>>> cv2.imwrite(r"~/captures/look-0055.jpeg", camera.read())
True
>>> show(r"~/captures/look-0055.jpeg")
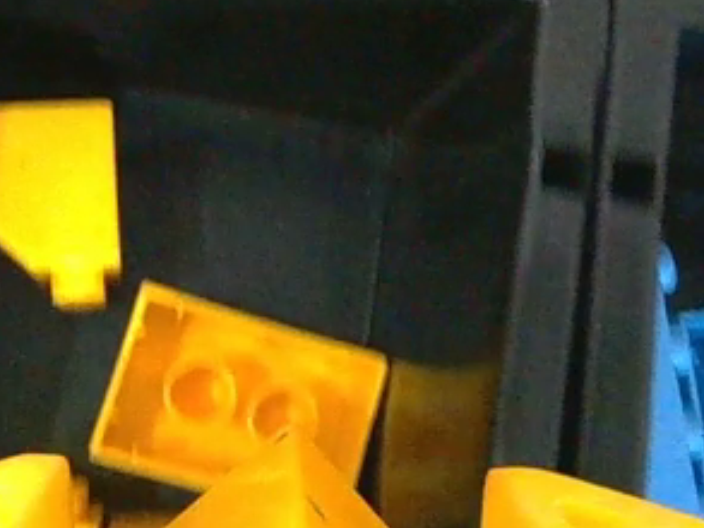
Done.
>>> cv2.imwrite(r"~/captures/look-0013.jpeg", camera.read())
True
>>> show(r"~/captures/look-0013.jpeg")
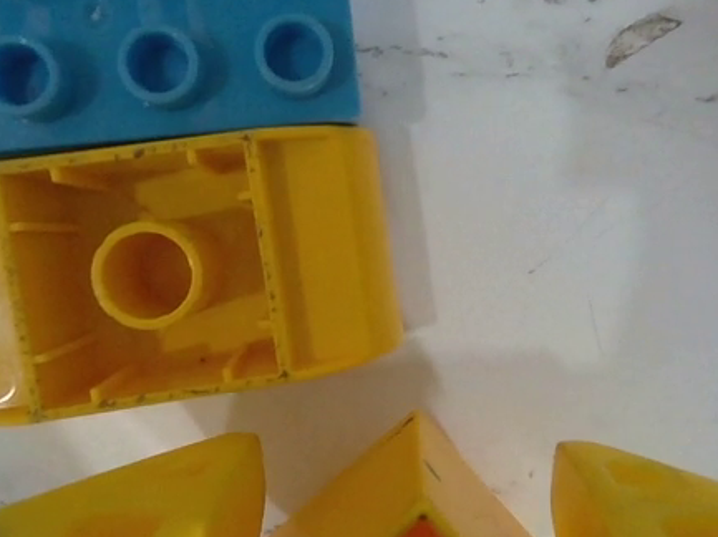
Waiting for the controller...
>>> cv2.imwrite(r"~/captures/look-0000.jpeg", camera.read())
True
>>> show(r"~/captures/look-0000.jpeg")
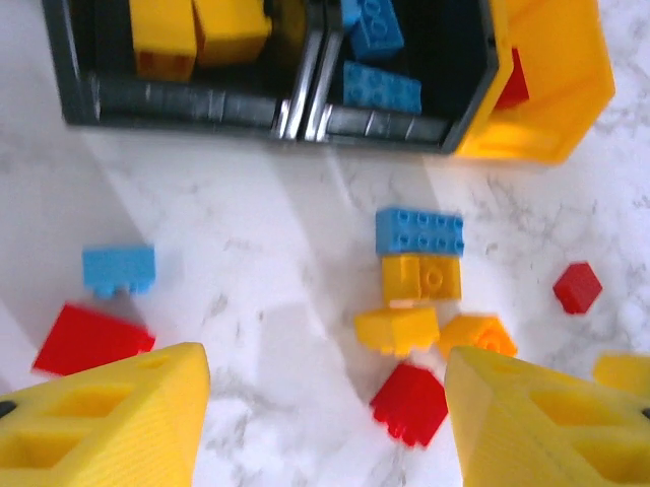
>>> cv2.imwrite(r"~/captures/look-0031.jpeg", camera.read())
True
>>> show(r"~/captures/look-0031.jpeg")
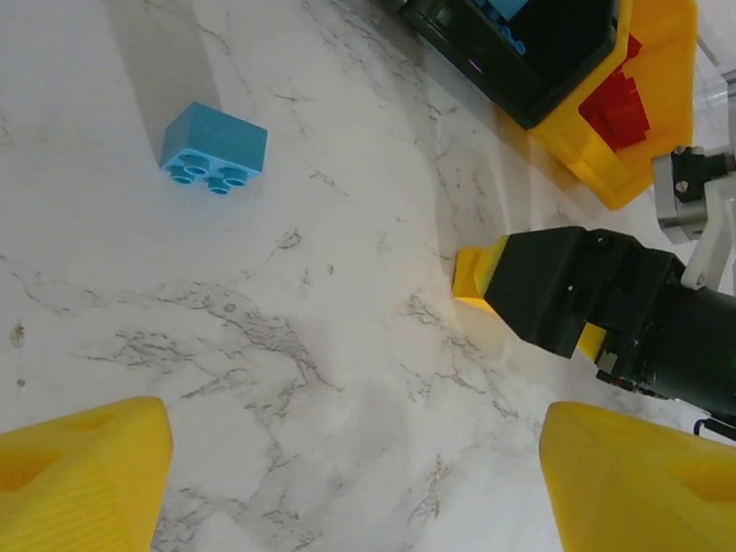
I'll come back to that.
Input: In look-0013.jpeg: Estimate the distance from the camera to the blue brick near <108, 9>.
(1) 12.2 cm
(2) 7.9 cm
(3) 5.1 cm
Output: (2) 7.9 cm
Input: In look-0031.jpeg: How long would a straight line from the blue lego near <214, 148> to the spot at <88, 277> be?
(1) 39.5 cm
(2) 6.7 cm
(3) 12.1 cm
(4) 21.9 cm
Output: (2) 6.7 cm
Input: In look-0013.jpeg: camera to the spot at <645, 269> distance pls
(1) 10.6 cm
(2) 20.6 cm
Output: (1) 10.6 cm
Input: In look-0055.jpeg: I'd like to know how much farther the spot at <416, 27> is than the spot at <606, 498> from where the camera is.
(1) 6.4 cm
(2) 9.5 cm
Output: (1) 6.4 cm
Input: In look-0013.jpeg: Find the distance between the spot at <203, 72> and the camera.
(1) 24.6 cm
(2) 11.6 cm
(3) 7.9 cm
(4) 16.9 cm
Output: (3) 7.9 cm
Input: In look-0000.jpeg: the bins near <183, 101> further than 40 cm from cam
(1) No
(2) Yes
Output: (1) No
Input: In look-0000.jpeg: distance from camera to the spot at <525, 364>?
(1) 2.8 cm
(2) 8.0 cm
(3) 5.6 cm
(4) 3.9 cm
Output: (2) 8.0 cm
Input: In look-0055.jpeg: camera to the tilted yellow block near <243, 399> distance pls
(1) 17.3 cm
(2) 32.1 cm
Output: (1) 17.3 cm
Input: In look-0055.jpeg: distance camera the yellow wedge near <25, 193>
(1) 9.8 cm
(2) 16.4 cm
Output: (2) 16.4 cm
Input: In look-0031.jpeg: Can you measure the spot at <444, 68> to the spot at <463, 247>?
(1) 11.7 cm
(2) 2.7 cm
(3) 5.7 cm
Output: (1) 11.7 cm
